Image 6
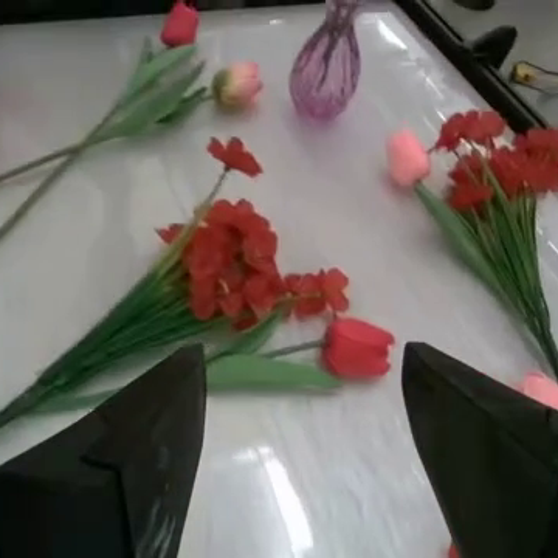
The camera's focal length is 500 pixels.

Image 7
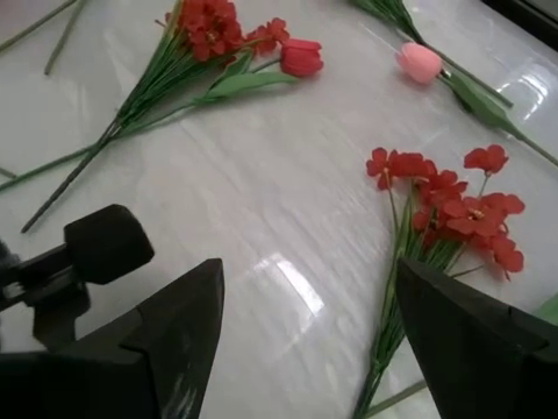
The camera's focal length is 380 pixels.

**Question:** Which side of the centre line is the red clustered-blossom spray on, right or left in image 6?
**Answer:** right

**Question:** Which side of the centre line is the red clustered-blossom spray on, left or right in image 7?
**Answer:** right

